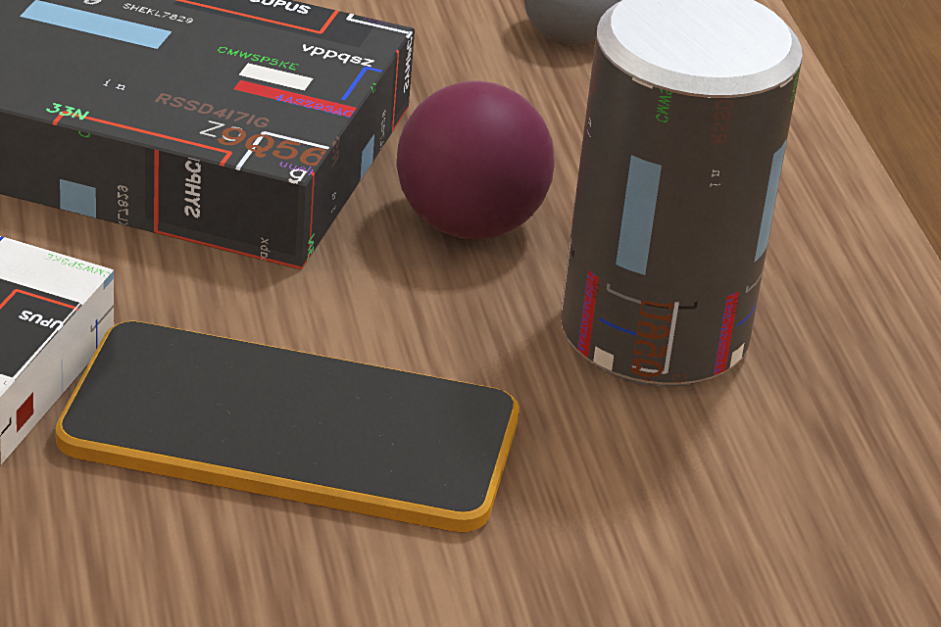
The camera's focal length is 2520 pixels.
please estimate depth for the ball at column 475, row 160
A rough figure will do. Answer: around 87 centimeters
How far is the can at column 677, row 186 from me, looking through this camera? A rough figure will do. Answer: around 80 centimeters
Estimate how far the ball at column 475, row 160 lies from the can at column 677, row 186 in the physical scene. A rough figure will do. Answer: around 10 centimeters
